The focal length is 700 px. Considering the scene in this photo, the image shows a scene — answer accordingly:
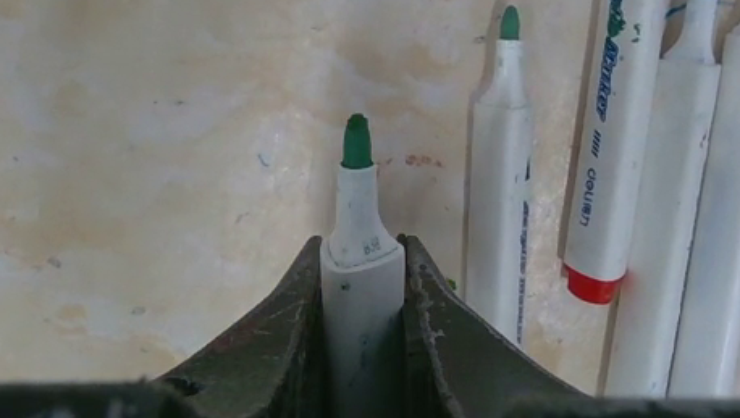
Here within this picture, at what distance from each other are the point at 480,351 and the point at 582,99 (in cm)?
7.7

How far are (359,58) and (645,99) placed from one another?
0.06 metres

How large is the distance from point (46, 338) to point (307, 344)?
10.5 centimetres

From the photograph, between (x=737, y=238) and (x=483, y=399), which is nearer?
(x=483, y=399)

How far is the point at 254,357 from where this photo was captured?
85mm

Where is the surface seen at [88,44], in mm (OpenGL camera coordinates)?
(-61, 36, -149)

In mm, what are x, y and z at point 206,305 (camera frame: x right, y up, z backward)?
(-38, -22, -165)

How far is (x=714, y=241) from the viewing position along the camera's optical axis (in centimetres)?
14.4

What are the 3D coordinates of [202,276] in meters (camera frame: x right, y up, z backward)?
(-0.038, -0.015, -0.163)

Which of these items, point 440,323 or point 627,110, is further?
point 627,110

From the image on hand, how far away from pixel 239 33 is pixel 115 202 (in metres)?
0.05

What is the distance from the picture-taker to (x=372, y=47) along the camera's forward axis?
14.5cm

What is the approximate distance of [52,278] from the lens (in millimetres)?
166

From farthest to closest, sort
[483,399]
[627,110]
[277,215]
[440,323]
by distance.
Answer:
[277,215], [627,110], [440,323], [483,399]

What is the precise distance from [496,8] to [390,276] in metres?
0.07

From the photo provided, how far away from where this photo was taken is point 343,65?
0.15 meters

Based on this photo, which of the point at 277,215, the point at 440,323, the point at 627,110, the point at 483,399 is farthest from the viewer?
the point at 277,215

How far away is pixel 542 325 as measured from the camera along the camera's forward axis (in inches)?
6.35

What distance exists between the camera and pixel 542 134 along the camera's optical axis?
149 millimetres

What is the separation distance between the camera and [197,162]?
15.5 centimetres

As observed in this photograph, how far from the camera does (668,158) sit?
0.452 feet

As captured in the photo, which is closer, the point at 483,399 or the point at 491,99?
the point at 483,399

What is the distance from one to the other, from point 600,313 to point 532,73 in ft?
0.19
